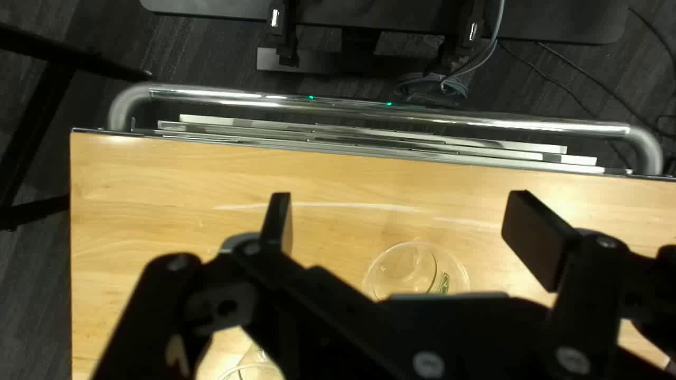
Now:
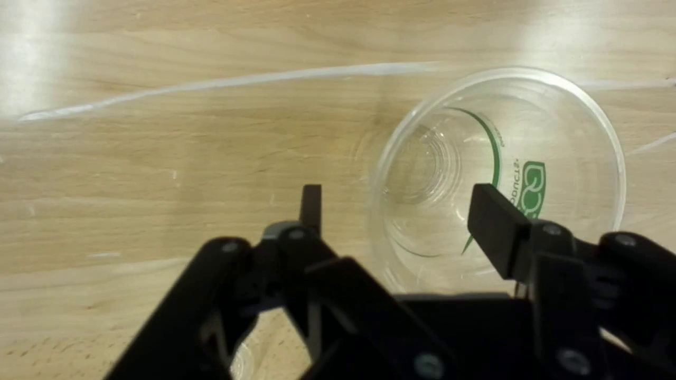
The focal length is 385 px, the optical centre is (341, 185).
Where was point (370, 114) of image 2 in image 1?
[379, 229]
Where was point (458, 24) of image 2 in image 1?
[431, 190]
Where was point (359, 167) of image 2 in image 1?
[370, 254]
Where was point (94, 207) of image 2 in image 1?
hidden
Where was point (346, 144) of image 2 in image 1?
[365, 242]
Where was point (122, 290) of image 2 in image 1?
hidden
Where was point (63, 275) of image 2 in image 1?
hidden
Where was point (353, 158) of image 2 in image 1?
[367, 250]
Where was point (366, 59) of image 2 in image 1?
[381, 201]
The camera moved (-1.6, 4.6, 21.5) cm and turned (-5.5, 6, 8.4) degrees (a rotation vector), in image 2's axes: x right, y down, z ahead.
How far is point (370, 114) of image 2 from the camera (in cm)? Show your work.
In image 1: (379, 229)
Lens distortion: small
Corrected for the turn = (379, 229) rotated by (5.5, -6, -8.4) degrees = (342, 189)
Disparity in y = 189 - 114 = 75 px
Pixels from centre = 189 - 185 = 4 px
Depth = (focal length × move down - pixels from centre × move ahead) / disparity = (385 × 4.6 - 4 × 21.5) / 75 = (1771 - 86) / 75 = 1685 / 75 = 22.5 cm
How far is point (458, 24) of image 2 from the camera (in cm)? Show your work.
In image 1: (431, 190)
Lens distortion: small
Corrected for the turn = (431, 190) rotated by (5.5, -6, -8.4) degrees = (387, 143)
Disparity in y = 143 - 24 = 119 px
Pixels from centre = 143 - 185 = -42 px
Depth = (focal length × move down - pixels from centre × move ahead) / disparity = (385 × 4.6 - (-42) × 21.5) / 119 = (1771 - (-903)) / 119 = 2674 / 119 = 22.5 cm
